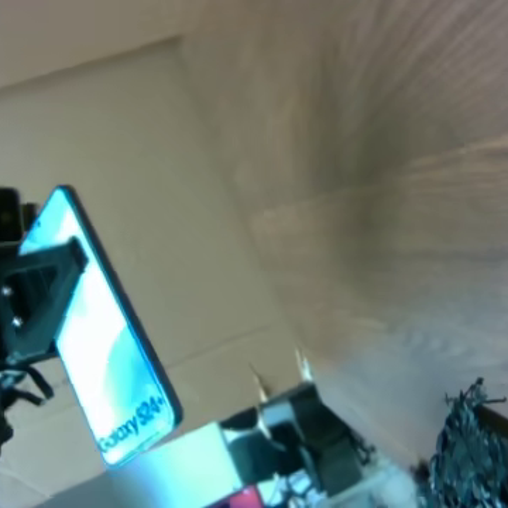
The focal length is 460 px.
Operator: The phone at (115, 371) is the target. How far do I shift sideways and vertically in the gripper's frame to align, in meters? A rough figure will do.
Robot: 0.06 m to the left; 0.09 m down
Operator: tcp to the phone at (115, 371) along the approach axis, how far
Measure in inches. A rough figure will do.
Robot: 5 in
